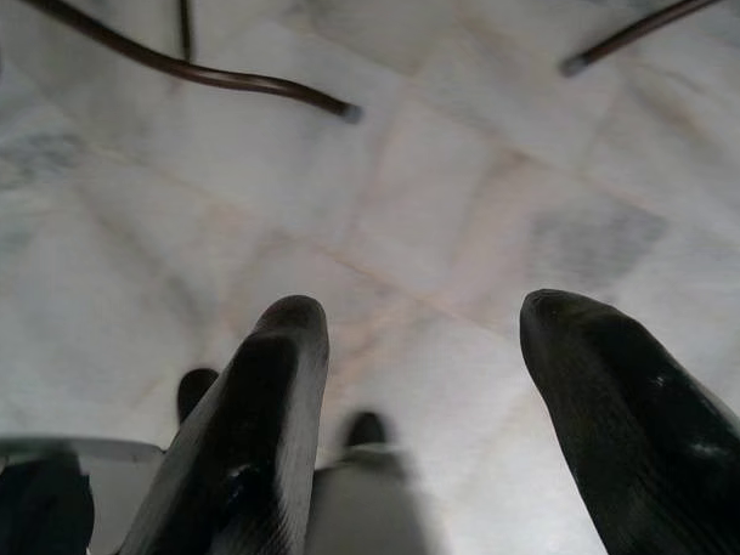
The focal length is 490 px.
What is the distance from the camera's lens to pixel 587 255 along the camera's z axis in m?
0.69

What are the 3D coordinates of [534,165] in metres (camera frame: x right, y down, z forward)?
(0.242, -0.164, 0.722)

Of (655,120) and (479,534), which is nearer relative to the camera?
(479,534)

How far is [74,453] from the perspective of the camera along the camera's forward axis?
33.4 centimetres

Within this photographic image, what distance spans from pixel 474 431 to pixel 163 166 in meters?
0.62

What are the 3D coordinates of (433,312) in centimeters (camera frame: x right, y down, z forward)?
(8.8, 4.9, 68.0)

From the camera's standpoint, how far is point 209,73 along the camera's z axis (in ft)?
2.14

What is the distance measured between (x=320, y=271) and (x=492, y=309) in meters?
0.24

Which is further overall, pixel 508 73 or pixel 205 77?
pixel 508 73

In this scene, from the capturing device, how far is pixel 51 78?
86.4cm

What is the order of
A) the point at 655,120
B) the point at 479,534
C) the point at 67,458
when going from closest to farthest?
the point at 67,458, the point at 479,534, the point at 655,120

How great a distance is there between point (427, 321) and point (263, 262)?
24.5 cm

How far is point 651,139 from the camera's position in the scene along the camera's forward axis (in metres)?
0.77

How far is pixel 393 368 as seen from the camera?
671mm

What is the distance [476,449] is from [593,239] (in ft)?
1.10

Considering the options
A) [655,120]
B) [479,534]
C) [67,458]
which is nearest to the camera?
[67,458]

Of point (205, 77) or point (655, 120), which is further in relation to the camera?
point (655, 120)

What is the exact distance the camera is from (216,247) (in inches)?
28.14

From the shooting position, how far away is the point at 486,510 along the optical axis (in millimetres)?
640

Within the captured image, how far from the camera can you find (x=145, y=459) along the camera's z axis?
0.39m

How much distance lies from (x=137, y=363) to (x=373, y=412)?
13.16 inches

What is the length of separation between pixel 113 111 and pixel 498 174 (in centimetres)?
65.0

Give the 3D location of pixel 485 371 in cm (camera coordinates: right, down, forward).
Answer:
(15.7, 12.7, 66.7)
